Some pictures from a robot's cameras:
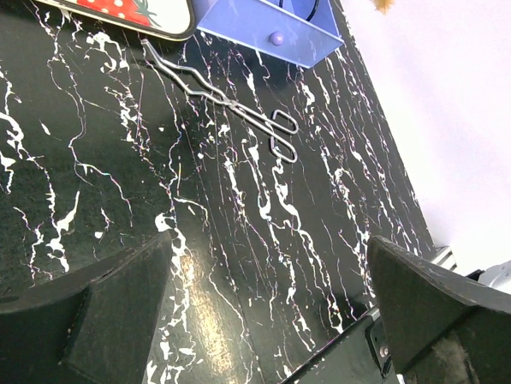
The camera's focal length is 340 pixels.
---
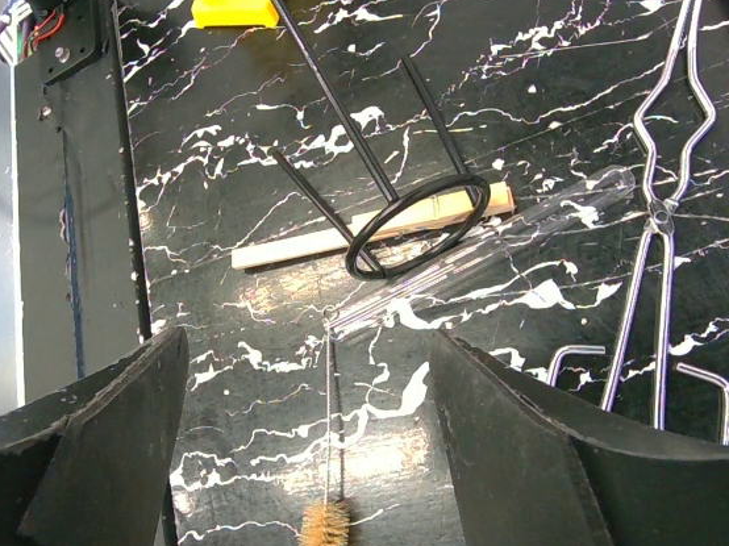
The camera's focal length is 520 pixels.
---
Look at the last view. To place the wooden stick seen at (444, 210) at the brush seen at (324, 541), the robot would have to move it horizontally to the left in the image.
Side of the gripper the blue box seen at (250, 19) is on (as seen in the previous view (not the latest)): left
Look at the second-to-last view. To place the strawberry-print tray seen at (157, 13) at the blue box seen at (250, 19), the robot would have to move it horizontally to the right in the image.
